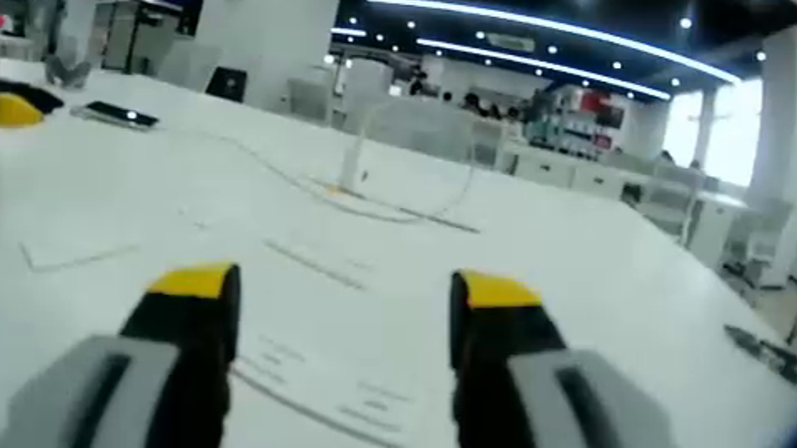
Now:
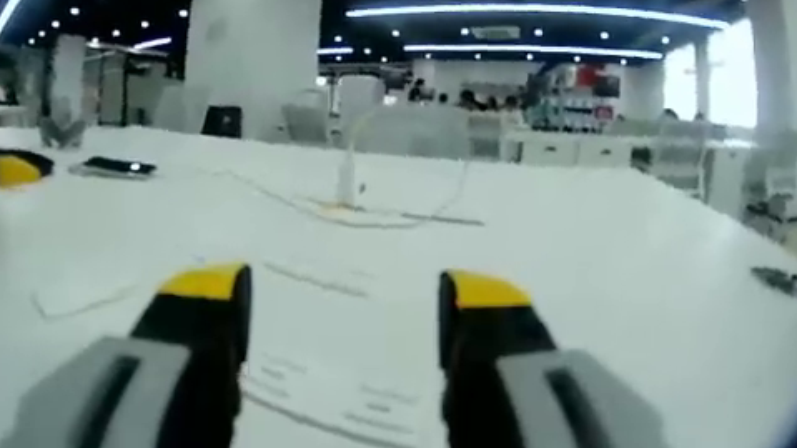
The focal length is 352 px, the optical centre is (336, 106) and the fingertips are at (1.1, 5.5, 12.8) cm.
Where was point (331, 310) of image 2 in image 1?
[330, 298]
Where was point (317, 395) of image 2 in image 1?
[315, 386]
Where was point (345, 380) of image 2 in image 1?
[342, 373]
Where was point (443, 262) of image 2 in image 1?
[445, 263]
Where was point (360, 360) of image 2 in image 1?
[357, 354]
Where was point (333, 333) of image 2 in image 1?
[331, 323]
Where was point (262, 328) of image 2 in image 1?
[256, 313]
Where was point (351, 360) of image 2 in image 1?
[349, 353]
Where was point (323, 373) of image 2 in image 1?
[321, 364]
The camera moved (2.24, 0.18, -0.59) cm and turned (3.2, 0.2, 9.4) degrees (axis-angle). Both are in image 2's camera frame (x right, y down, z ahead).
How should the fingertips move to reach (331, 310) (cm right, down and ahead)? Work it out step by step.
Same point in image 1: (330, 298)
Lens distortion: too large to triangulate
Depth ≈ 23.0 cm
Right of the camera ≈ -0.4 cm
Down from the camera ≈ 15.1 cm
Offset = (right, down, depth) - fingertips = (-0.4, 15.1, 23.0) - (1.1, 5.5, 12.8) = (-1.5, 9.6, 10.2) cm
Between the fingers? no
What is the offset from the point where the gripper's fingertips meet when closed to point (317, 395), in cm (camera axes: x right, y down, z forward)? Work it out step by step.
Same point in image 1: (315, 386)
Lens distortion: too large to triangulate
Depth ≈ 13.7 cm
Right of the camera ≈ -1.0 cm
Down from the camera ≈ 15.0 cm
Offset = (right, down, depth) - fingertips = (-1.0, 15.0, 13.7) - (1.1, 5.5, 12.8) = (-2.1, 9.5, 0.9) cm
Between the fingers? no
